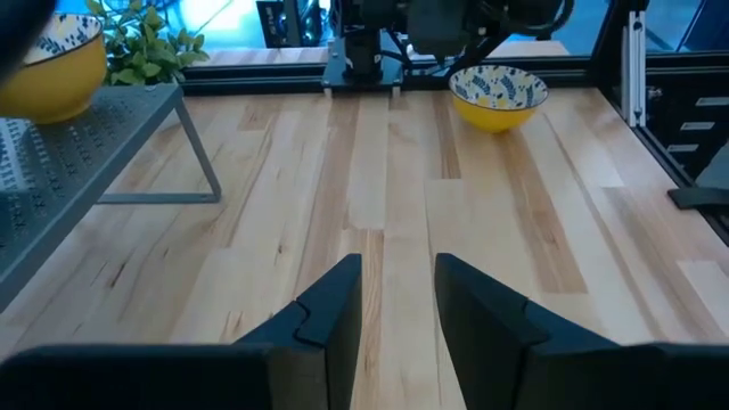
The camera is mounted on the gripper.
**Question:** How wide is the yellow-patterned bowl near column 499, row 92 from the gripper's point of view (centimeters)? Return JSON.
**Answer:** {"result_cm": 11.3}

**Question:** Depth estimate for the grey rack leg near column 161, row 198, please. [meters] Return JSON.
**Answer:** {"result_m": 0.427}

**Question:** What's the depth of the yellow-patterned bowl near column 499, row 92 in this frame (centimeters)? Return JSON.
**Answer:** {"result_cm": 51.1}

